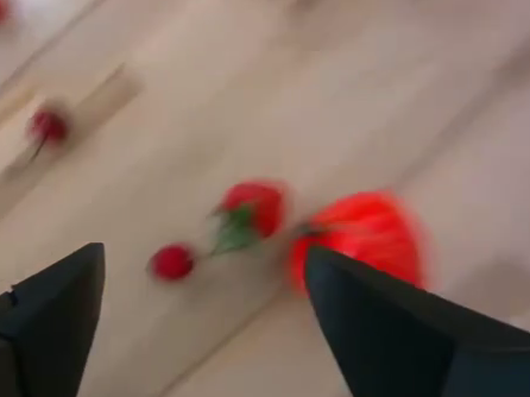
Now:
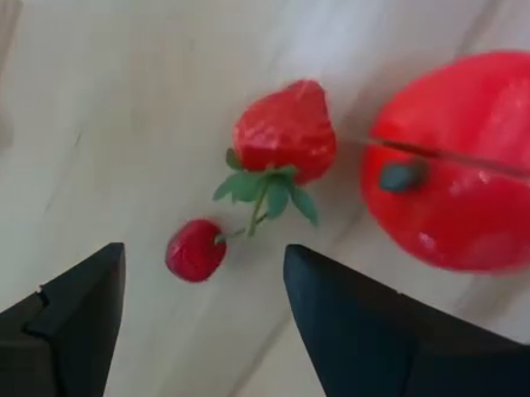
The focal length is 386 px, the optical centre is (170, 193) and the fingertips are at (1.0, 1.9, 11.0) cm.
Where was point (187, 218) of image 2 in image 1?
[172, 240]
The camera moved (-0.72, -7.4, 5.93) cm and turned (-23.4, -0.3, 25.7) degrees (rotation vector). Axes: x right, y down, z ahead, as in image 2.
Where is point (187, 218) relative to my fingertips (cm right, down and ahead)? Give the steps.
In image 1: (172, 240)
Lens distortion: small
With the camera's turn undone = (172, 240) rotated by (23.4, 0.3, -25.7) degrees = (159, 78)
Disparity in y = 78 - 218 = -140 px
Pixels from centre = 78 - 193 = -115 px
Depth = (focal length * move down - pixels from centre * move ahead) / disparity = (386 * (-7.4) - (-115) * 5.93) / (-140) = (-2856.4 - (-681.95)) / (-140) = -2174.45 / (-140) = 15.5 cm
Right of the camera = (x - centre x) * depth / focal length = (187 - 170) * 15.5 / 386 = 0.7 cm
Down from the camera = (y - centre y) * depth / focal length = (218 - 193) * 15.5 / 386 = 1.0 cm
Offset = (right, down, depth) - fingertips = (0.7, 1.0, 15.5) - (1.0, 1.9, 11.0) = (-0.3, -0.9, 4.5) cm
Would the fingertips close on that exact spot? no
